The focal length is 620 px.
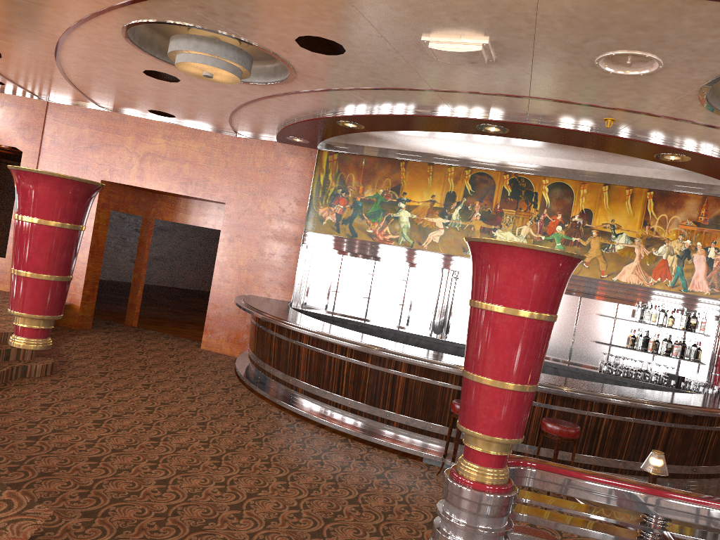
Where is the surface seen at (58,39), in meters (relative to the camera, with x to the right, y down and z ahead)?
(-3.14, -2.48, 6.48)

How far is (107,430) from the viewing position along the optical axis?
558 centimetres

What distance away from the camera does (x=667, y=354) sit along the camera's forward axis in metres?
11.5

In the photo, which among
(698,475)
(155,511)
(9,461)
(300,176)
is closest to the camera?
(155,511)

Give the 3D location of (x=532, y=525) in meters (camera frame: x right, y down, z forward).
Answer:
(1.42, 2.03, 5.12)

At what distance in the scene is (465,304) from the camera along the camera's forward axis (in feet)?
31.0

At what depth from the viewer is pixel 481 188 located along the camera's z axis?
922 cm

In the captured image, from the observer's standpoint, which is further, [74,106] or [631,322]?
[74,106]

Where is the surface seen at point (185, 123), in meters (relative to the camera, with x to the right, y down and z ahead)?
(-2.84, -2.53, 10.15)

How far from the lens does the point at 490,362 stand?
1921mm

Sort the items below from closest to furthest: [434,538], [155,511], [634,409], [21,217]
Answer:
[434,538]
[21,217]
[155,511]
[634,409]

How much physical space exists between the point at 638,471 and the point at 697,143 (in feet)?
10.9

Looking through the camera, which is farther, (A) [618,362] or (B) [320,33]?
(A) [618,362]

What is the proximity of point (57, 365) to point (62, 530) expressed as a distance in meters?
4.31

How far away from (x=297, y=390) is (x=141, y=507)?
3298 millimetres

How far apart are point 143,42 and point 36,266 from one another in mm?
4399

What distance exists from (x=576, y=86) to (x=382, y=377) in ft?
11.2

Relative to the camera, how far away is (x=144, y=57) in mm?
6563

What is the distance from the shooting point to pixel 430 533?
15.1 ft

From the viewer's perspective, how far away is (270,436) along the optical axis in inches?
247

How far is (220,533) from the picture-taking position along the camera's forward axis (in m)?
4.03

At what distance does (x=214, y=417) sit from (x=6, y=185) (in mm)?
13215
